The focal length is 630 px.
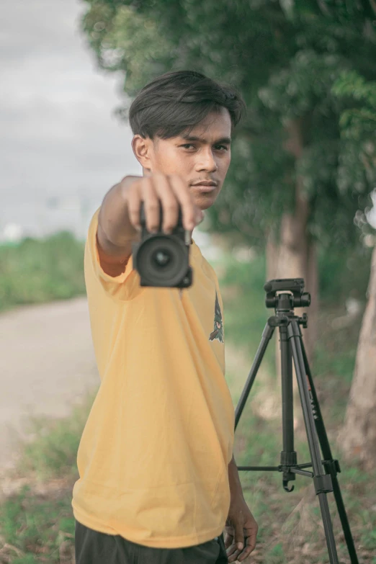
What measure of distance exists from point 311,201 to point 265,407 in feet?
6.96

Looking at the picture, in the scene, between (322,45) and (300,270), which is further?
(300,270)

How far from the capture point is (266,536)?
349cm

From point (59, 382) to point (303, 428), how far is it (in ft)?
11.4

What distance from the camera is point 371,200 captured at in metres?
5.32

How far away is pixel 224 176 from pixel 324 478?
111cm

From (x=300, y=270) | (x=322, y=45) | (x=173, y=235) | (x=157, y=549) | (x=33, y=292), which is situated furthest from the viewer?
(x=33, y=292)

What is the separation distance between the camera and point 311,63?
13.9ft

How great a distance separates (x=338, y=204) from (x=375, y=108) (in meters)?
1.75

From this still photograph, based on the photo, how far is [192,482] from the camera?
1563 millimetres

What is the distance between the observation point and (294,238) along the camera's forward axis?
19.5ft

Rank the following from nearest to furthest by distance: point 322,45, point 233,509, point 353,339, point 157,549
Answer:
point 157,549
point 233,509
point 322,45
point 353,339

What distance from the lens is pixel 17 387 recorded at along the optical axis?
740cm

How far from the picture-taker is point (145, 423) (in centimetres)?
155

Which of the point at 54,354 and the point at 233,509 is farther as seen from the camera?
the point at 54,354

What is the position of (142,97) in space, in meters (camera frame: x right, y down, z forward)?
(-0.14, -0.56, 1.92)

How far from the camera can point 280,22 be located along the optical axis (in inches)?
188

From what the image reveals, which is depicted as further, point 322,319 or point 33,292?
point 33,292

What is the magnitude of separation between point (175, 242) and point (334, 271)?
10255 millimetres

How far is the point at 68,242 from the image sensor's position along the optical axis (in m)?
15.8

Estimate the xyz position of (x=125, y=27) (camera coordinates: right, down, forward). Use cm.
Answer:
(-53, -215, 531)

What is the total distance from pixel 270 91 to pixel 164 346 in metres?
3.34

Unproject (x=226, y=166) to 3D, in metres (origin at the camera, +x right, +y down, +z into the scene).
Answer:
(0.12, -0.35, 1.90)
